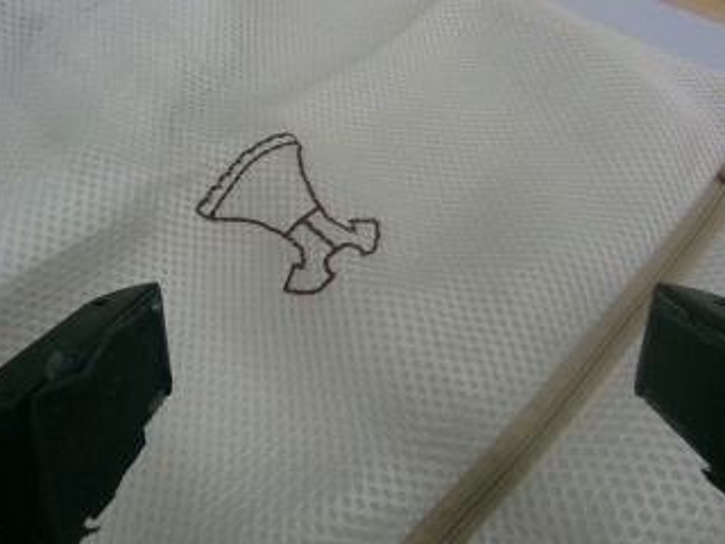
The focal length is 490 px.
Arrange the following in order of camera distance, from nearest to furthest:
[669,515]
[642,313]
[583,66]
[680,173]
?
[669,515] < [642,313] < [680,173] < [583,66]

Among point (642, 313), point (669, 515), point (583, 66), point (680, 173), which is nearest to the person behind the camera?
point (669, 515)

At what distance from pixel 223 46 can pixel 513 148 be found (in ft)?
0.48

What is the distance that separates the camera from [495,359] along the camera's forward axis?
157mm

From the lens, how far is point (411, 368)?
15.7cm

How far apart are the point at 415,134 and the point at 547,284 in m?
0.09

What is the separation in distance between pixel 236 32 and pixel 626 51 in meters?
0.19

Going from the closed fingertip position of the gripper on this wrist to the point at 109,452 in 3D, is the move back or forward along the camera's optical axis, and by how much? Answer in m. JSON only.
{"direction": "back", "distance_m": 0.041}

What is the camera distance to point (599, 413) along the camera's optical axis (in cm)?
15.1

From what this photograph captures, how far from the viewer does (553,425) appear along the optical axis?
0.488ft

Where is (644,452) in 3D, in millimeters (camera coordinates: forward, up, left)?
(145, -53, -83)

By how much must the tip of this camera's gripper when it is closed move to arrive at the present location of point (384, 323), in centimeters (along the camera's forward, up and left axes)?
(5.5, -1.1, 0.1)

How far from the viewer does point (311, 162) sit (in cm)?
20.4

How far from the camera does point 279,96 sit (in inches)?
9.04

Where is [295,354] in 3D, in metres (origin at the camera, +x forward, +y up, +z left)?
(0.166, -0.028, 0.022)

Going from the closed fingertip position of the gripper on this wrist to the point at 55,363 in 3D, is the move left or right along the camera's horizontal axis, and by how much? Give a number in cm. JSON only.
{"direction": "left", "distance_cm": 4.9}

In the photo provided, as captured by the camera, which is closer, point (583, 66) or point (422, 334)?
point (422, 334)

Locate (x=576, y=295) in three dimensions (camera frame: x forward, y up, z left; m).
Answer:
(0.170, -0.008, -0.074)

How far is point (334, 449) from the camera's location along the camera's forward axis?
148mm

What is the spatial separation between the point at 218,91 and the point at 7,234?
10.5cm

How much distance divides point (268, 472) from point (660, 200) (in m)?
0.18

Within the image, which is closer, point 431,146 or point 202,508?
point 202,508

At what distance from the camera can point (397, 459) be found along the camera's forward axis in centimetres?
14.4

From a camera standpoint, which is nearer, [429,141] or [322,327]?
[322,327]

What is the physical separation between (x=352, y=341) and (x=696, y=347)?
0.10 metres

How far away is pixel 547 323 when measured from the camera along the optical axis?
0.537ft

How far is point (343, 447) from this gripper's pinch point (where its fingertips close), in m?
0.06
